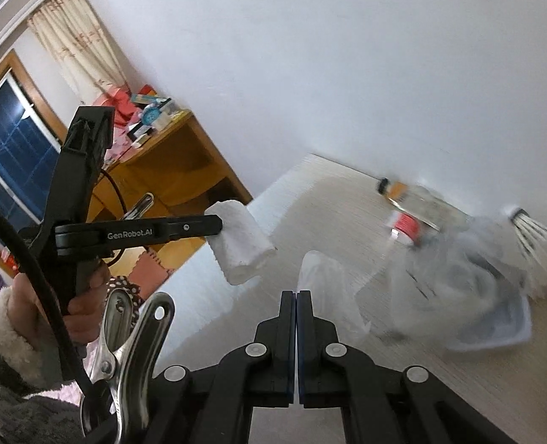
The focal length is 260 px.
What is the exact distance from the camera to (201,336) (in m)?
0.285

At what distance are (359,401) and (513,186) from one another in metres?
0.204

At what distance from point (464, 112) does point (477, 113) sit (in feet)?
0.038

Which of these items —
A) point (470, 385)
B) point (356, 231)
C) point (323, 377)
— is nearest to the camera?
point (323, 377)

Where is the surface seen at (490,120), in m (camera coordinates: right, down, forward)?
(0.151, -0.075, 0.127)

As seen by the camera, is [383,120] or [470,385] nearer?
[470,385]

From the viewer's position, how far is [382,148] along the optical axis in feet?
0.856

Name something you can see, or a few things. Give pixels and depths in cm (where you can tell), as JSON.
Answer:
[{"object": "wooden desk", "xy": [179, 163], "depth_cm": 146.3}, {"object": "clear plastic bag", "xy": [327, 281]}, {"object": "blue-white tray", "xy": [488, 320]}, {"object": "shuttlecock", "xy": [539, 235]}]

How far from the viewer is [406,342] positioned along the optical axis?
0.177 m

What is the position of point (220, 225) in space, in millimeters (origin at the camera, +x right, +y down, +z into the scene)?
(-43, 3, 206)

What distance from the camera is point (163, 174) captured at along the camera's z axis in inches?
57.44

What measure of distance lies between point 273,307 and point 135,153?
1.193 meters

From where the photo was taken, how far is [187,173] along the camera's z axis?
1513 mm

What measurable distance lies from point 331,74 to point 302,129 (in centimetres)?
14.7

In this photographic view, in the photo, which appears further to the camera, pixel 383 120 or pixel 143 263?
pixel 143 263

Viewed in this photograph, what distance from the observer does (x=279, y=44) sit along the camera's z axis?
0.260 metres

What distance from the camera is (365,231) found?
0.885 feet

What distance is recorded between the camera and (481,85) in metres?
0.115
